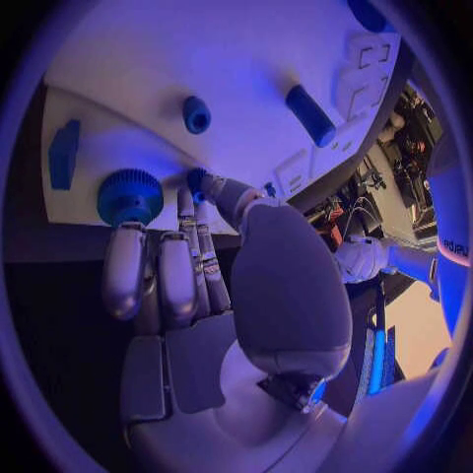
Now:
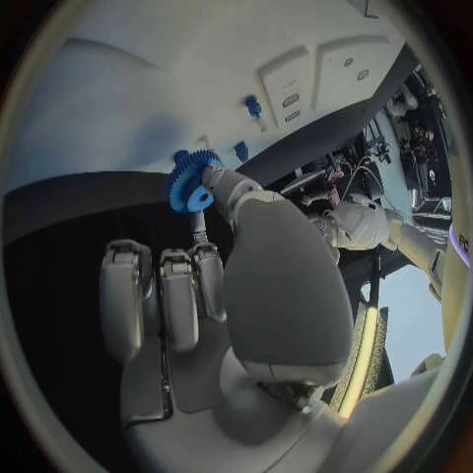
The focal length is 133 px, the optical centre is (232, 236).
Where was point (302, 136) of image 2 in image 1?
[302, 195]
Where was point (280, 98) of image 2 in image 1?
[287, 180]
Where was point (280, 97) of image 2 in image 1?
[288, 179]
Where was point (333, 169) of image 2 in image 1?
[332, 209]
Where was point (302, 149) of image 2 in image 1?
[303, 203]
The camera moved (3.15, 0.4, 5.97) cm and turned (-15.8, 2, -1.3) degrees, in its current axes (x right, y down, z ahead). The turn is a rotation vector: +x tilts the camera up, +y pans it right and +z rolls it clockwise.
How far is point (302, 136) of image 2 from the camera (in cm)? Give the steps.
Same point in image 1: (302, 195)
Lens distortion: too large to triangulate
Estimated depth: about 24.6 cm
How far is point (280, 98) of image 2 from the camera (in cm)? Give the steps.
Same point in image 1: (287, 180)
Lens distortion: too large to triangulate
Estimated depth: about 11.6 cm
